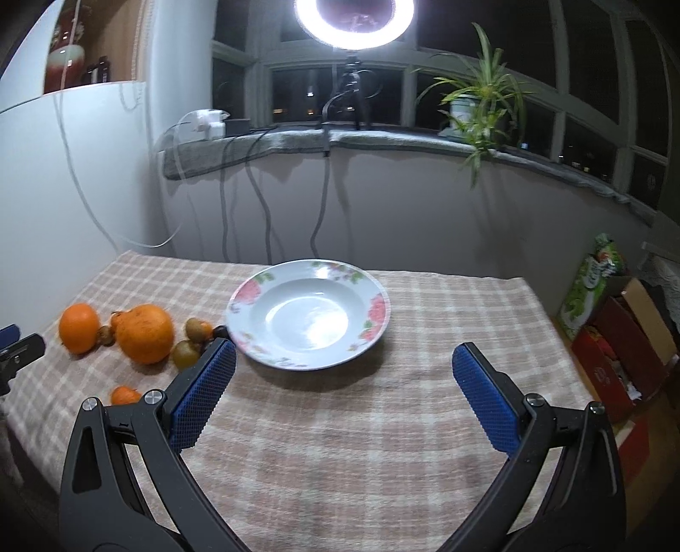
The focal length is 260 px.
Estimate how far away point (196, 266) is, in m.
0.397
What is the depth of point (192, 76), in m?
0.533
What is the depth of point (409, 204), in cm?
51.9
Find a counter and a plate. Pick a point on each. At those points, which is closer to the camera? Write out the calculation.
Counter: pixel (340, 446), depth ≈ 17.6 cm
Plate: pixel (378, 308), depth ≈ 28.4 cm
Depths: 17.6 < 28.4
Closer: counter
